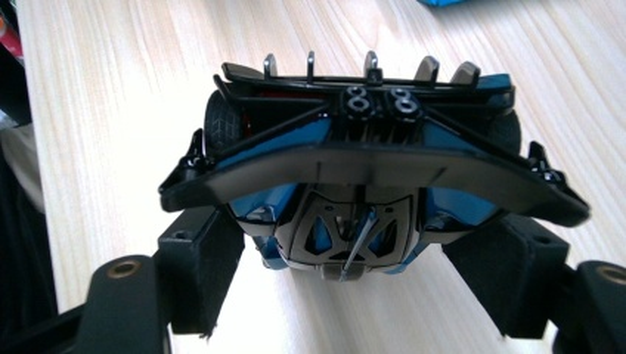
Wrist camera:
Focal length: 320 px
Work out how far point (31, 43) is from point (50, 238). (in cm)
14.6 cm
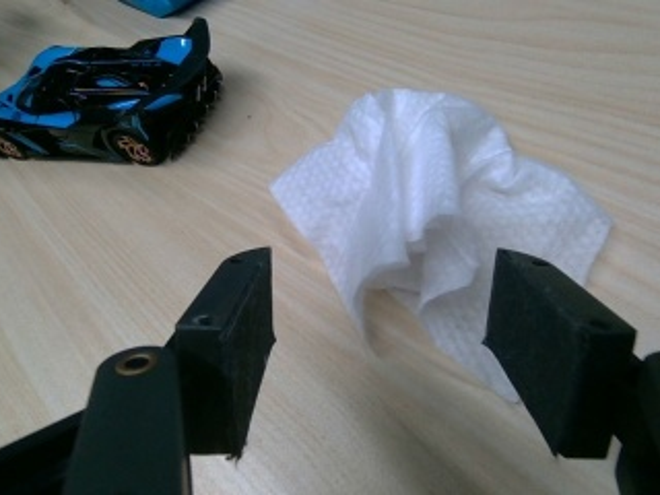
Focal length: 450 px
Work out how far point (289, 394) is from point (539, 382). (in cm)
8.0 cm
